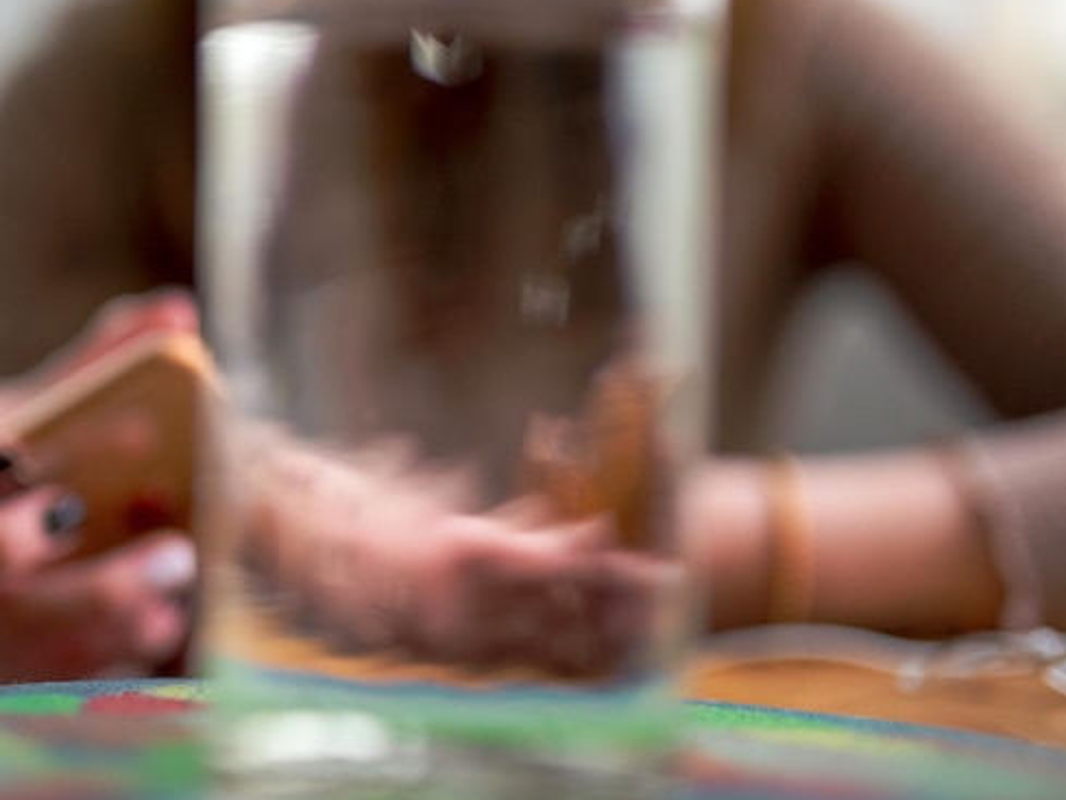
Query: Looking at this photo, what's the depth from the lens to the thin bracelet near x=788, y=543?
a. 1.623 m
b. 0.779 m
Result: b
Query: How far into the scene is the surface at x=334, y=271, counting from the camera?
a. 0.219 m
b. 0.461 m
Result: b
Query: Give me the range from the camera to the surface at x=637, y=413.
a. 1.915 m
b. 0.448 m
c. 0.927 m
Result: b
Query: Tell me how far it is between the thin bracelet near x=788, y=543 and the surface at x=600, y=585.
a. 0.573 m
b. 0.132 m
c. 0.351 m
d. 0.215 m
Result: c
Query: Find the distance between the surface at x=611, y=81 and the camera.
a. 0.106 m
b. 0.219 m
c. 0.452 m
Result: c
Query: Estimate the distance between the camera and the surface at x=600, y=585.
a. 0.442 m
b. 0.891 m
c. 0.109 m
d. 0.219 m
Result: a
